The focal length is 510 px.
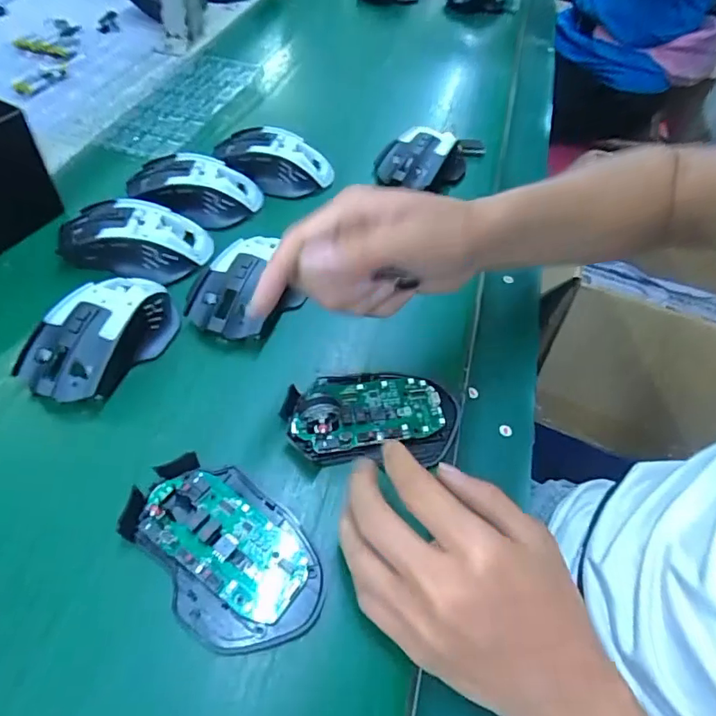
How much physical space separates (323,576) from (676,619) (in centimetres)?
22.8

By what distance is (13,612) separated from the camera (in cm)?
26.8

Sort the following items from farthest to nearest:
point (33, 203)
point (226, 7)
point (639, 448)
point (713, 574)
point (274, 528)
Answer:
point (226, 7), point (639, 448), point (33, 203), point (713, 574), point (274, 528)

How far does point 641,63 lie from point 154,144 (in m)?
1.027

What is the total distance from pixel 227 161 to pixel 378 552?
0.384m

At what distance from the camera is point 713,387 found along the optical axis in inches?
22.25

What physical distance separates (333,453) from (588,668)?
16.9 cm

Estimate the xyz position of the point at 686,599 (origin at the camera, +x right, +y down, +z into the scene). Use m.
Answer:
(0.206, 0.152, 0.325)

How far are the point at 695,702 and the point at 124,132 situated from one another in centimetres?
65.2

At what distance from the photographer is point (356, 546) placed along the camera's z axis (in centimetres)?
24.8

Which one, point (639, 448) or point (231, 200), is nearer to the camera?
point (231, 200)

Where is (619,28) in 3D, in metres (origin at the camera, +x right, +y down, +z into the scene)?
(0.524, -0.662, 1.036)

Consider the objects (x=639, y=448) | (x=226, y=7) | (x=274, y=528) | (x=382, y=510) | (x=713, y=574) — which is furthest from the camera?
(x=226, y=7)

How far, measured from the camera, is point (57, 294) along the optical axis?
0.384m

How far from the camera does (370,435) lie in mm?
323

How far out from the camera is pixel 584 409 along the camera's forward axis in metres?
0.613

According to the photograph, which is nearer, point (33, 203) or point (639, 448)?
point (33, 203)

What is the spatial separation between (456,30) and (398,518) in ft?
2.924

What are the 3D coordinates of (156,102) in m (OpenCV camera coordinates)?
(-0.223, -0.282, 0.559)

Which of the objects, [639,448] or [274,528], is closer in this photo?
[274,528]

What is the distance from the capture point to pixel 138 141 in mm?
504

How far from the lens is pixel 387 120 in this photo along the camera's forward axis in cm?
90.5

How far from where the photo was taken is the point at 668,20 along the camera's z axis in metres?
0.962
